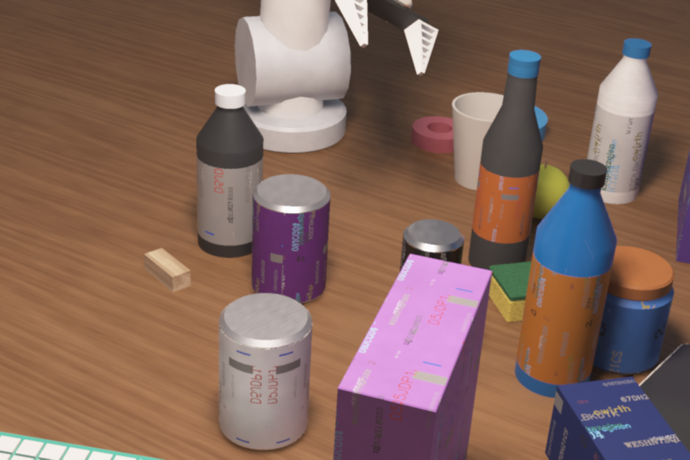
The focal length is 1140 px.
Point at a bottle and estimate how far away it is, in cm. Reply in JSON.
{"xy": [567, 285], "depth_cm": 95.4}
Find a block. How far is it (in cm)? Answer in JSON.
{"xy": [167, 269], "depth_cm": 112.7}
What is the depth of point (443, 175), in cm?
137.6
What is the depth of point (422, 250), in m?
0.967
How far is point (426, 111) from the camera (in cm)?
153.7
